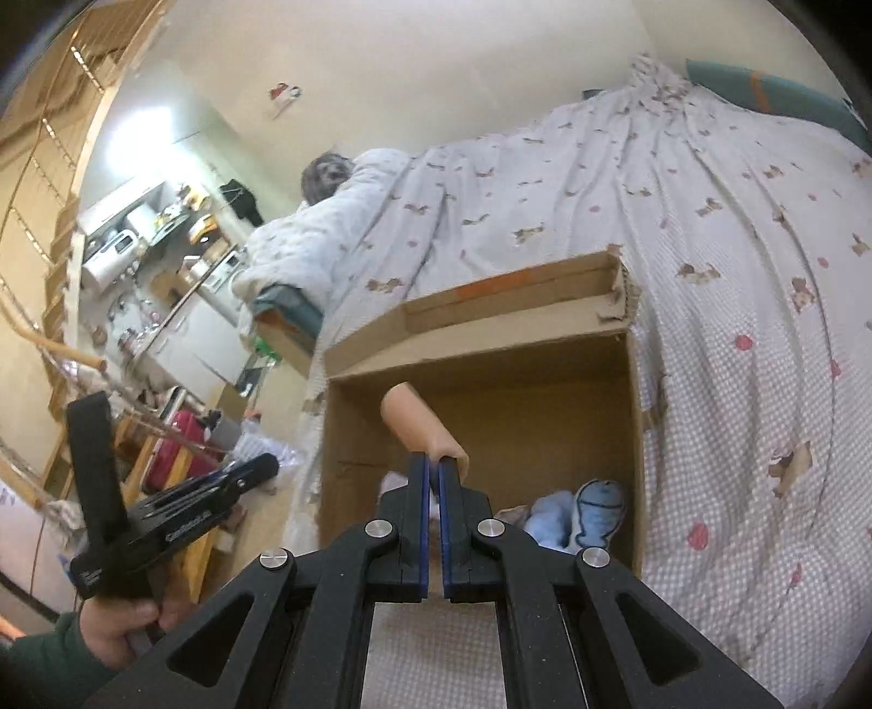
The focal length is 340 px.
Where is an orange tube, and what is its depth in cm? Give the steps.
Pixel: (413, 422)
Opposite edges: (408, 450), (441, 422)
Size in the image = sqrt((441 - 408)**2 + (450 - 422)**2) = 43 px
True size ~ 1.9 cm
Distance = focal length * true size / size in the image = 340 * 1.9 / 43 = 15.0 cm
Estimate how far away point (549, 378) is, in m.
0.30
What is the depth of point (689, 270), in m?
0.32
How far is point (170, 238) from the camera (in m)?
2.25
